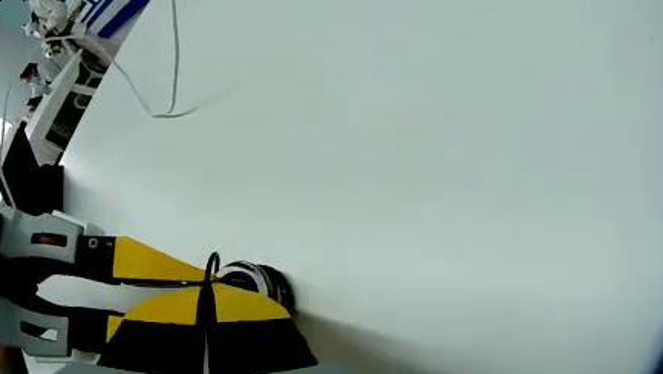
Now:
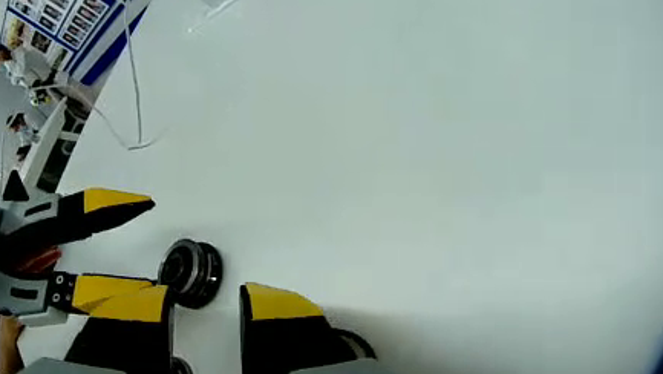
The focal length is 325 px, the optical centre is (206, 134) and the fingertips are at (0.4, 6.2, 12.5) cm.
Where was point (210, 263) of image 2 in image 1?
[280, 292]
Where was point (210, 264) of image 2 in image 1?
[280, 293]
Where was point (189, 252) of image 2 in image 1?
[251, 279]
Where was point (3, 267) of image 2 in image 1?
[8, 293]
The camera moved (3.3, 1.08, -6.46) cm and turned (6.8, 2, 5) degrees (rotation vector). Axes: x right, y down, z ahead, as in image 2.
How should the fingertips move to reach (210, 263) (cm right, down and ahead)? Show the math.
Same point in image 1: (280, 292)
Lens distortion: too large to triangulate
Depth by eye ≈ 17.7 cm
Right of the camera ≈ 0.2 cm
Down from the camera ≈ 7.4 cm
From the fingertips = (right, down, depth) − fingertips = (0.2, 7.4, 17.7) − (0.4, 6.2, 12.5) = (-0.2, 1.2, 5.2) cm
Between the fingers? no
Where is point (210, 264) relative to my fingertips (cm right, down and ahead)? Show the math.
Same point in image 1: (280, 293)
Lens distortion: too large to triangulate
Depth by eye ≈ 17.6 cm
Right of the camera ≈ 0.2 cm
Down from the camera ≈ 7.4 cm
From the fingertips = (right, down, depth) − fingertips = (0.2, 7.4, 17.6) − (0.4, 6.2, 12.5) = (-0.2, 1.2, 5.1) cm
Between the fingers? no
